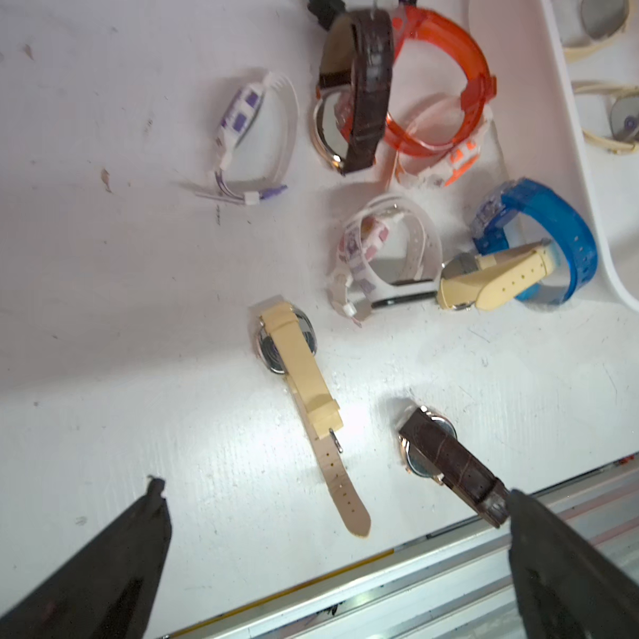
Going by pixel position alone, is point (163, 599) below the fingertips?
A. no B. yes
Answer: B
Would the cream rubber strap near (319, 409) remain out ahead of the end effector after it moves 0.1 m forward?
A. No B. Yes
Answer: A
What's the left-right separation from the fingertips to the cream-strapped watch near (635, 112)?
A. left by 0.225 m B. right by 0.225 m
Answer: B
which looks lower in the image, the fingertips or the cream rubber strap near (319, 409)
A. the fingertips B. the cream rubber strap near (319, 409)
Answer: A
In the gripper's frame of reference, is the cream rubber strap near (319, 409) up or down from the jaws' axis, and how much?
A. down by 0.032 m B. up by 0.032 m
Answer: A
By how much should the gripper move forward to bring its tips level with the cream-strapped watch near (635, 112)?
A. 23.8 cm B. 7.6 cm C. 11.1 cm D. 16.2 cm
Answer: A
